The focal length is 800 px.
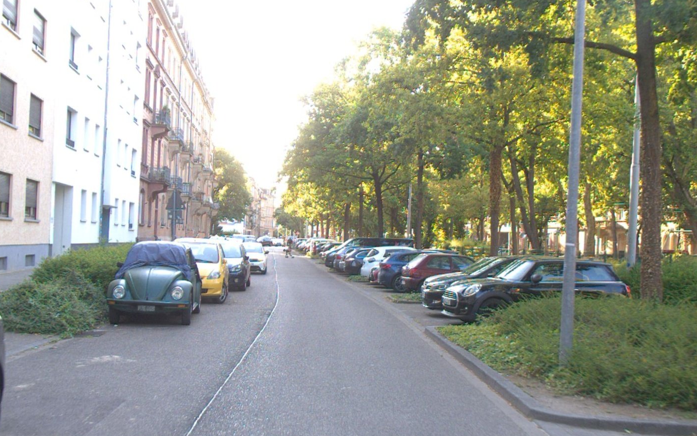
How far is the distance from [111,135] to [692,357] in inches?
1399

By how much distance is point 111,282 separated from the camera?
16.6 meters

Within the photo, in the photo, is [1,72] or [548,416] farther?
[1,72]

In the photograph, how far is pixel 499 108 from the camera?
21654 mm

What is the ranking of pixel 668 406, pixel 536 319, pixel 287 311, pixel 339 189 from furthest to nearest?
pixel 339 189
pixel 287 311
pixel 536 319
pixel 668 406

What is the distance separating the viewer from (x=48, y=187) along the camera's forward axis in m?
29.0

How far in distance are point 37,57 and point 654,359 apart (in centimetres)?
2385

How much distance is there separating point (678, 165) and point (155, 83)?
34.7 meters

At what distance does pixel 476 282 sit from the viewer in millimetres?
16445

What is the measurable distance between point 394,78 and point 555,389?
15817 mm

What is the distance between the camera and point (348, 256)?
38.7 meters

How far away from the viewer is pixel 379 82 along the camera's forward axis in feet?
78.6

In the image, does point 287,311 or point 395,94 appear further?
point 395,94

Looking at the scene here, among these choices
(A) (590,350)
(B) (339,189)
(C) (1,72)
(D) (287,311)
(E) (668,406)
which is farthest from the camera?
(B) (339,189)

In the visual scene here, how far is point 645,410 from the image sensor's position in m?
7.75

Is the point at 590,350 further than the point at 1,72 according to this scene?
No

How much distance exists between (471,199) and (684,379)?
5388 centimetres

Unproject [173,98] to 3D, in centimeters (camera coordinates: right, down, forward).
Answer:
(-1384, -896, 6299)

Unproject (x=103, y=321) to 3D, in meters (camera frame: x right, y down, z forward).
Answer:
(-4.57, 1.84, 14.74)

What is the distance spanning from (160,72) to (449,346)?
158 feet

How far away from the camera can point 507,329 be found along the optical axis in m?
12.3

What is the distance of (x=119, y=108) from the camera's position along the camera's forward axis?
41.2 meters

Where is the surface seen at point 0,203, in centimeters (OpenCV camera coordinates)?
(-1058, -43, 2399)
